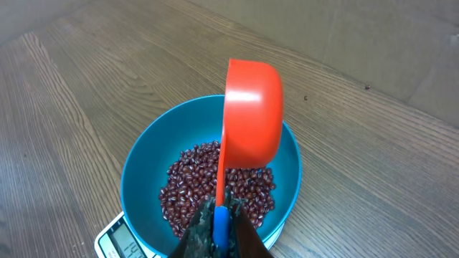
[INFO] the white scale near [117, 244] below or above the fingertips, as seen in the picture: below
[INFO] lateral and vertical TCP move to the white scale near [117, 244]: 5.1 in left, 6.4 in down
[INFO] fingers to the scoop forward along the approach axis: 1.0 in
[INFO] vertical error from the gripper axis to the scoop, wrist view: 1.4 in up
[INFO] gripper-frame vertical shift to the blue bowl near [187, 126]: 1.7 in down
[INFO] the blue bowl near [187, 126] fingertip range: 7.6 in
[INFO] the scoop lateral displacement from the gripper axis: 0.4 in right
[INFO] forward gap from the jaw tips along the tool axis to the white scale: 4.5 in
